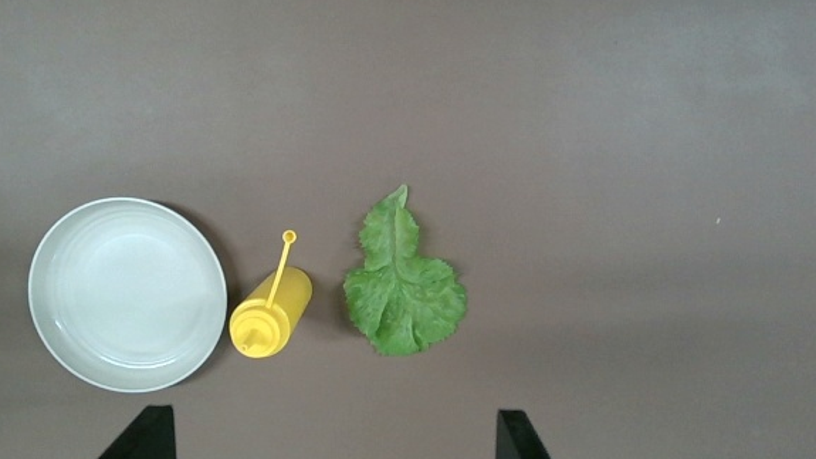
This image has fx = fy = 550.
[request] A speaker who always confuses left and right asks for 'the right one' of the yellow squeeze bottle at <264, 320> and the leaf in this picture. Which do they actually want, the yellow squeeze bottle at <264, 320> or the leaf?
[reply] The yellow squeeze bottle.
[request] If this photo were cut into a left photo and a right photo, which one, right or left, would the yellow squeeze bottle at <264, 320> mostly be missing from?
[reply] Right.
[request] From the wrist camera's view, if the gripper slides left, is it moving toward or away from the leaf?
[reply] Away from.
